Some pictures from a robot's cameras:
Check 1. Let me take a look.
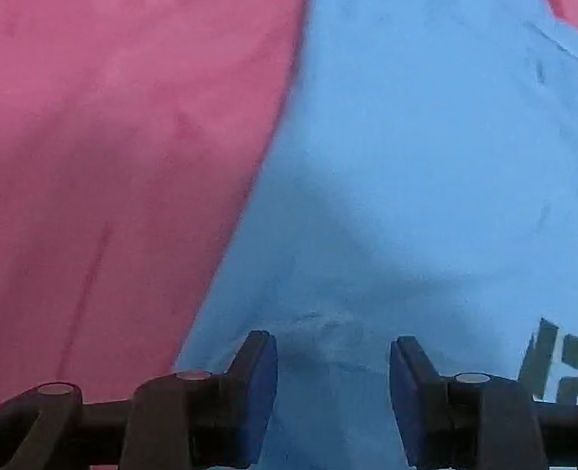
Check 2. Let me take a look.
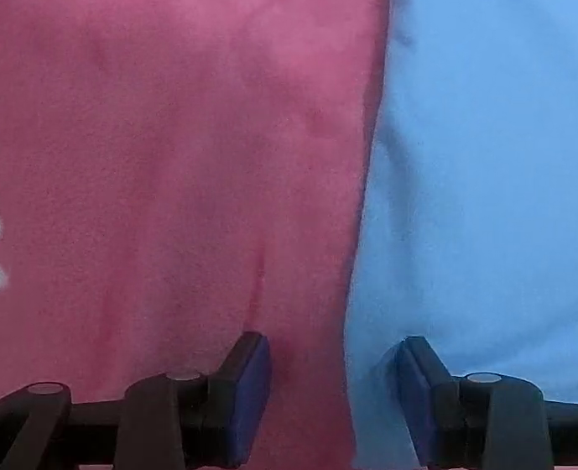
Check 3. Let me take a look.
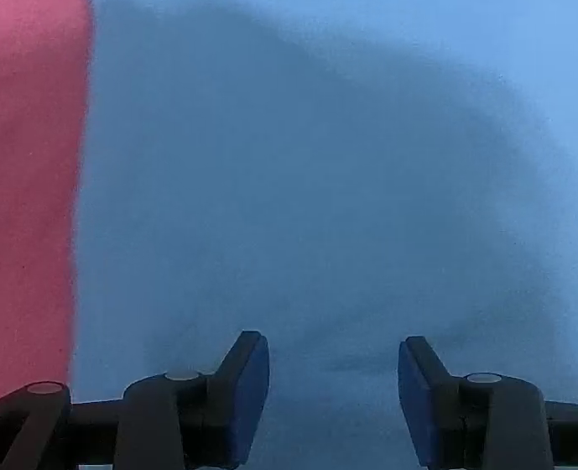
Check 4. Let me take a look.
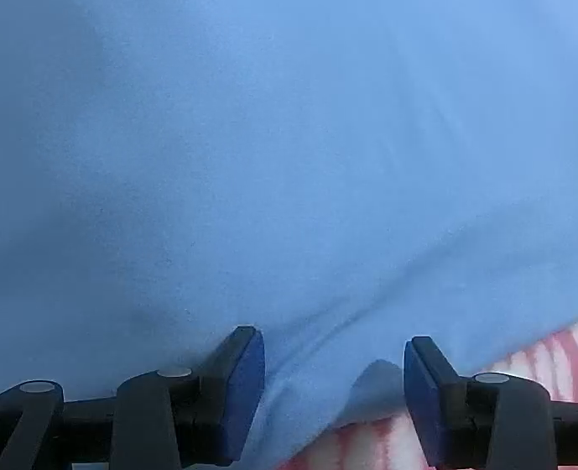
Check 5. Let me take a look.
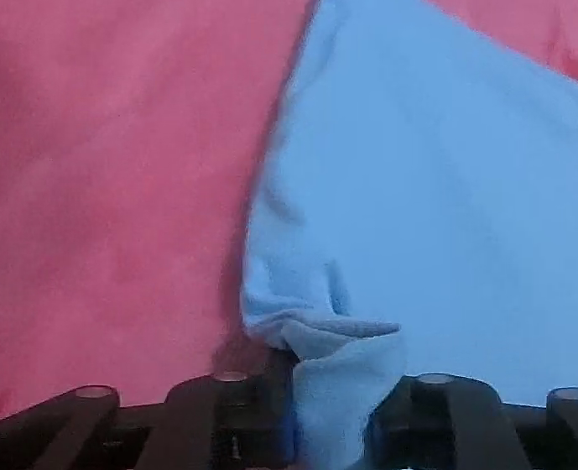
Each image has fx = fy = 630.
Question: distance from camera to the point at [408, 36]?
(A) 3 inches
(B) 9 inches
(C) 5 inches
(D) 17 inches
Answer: B

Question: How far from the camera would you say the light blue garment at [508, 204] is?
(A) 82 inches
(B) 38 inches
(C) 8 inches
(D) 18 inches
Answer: C

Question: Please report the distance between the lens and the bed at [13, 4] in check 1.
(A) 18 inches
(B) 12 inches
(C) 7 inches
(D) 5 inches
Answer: C

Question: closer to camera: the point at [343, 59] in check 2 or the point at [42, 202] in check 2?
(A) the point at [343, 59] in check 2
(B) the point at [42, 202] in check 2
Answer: B

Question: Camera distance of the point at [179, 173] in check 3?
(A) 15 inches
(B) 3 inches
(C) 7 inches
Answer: C

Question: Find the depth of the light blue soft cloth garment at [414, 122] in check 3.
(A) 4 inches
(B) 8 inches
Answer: B

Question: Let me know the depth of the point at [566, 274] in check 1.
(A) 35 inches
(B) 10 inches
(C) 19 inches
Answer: B

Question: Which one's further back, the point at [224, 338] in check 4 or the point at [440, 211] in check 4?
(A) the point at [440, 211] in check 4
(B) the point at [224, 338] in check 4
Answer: A

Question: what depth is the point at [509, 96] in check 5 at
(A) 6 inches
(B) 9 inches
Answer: B

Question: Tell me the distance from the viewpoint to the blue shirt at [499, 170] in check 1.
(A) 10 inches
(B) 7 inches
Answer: A

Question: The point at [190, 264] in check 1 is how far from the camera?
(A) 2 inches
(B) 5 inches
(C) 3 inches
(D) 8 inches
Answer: D

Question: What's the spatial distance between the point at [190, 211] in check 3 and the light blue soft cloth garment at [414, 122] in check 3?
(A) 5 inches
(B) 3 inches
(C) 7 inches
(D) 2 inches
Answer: B

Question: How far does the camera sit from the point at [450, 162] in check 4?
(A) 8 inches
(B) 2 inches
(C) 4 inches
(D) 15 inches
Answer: A

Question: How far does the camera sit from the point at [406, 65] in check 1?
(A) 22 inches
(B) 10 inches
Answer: B

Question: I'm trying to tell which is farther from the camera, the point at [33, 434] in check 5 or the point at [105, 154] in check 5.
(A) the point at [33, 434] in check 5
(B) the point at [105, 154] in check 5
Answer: B

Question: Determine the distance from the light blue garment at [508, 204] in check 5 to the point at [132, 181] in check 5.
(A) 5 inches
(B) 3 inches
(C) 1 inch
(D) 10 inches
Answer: A

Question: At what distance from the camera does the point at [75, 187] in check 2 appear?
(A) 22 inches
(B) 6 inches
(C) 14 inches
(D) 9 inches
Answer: B

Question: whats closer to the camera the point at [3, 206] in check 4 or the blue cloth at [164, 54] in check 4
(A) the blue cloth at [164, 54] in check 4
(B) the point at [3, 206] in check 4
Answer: B

